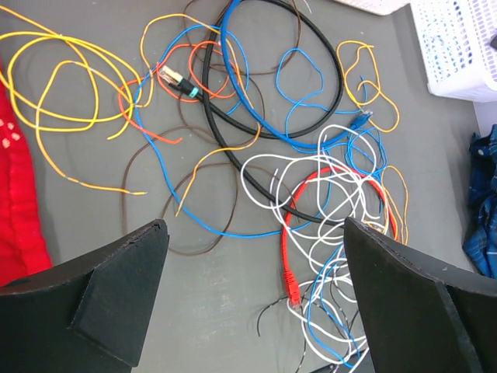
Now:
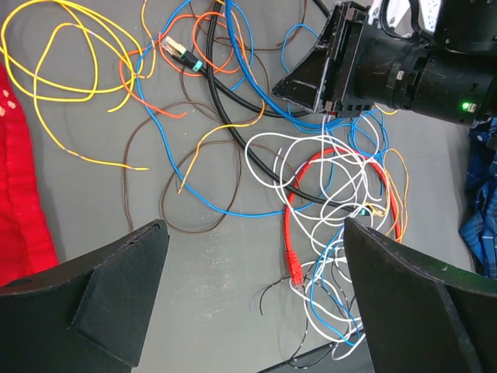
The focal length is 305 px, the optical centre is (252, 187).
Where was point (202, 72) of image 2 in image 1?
[198, 98]
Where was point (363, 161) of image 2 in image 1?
[360, 179]
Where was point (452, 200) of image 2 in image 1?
[454, 215]
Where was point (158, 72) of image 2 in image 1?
[156, 100]
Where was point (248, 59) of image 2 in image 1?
[243, 83]
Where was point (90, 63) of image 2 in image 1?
[91, 93]
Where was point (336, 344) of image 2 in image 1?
[336, 366]
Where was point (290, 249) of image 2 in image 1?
[288, 268]
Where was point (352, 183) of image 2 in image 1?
[350, 201]
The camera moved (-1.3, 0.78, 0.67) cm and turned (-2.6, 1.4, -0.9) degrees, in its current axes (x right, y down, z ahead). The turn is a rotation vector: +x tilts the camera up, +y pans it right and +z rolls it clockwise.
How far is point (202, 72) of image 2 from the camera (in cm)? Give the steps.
Match in image 1: (198, 98)
Lens distortion: small
Corrected for the turn = (198, 98) rotated by (2.6, -1.4, 0.9) degrees = (191, 81)
Shift in x = 191 − 202 = -11 px
Pixels from centre = 191 − 252 = -61 px
Depth = (focal length × move right − pixels from centre × move ahead) ÷ shift = (305 × (-1.3) − (-61) × 0.67) ÷ (-11) = (-396.5 − (-40.87)) ÷ (-11) = -355.63 ÷ (-11) = 32.3 cm
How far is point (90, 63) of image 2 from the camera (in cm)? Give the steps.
Match in image 1: (91, 93)
Lens distortion: small
Corrected for the turn = (91, 93) rotated by (2.6, -1.4, 0.9) degrees = (80, 74)
Shift in y = 74 − 63 = 11 px
Pixels from centre = 74 − 187 = -113 px
Depth = (focal length × move down − pixels from centre × move ahead) ÷ shift = (305 × 0.78 − (-113) × 0.67) ÷ 11 = (237.9 − (-75.71)) ÷ 11 = 313.61 ÷ 11 = 28.5 cm
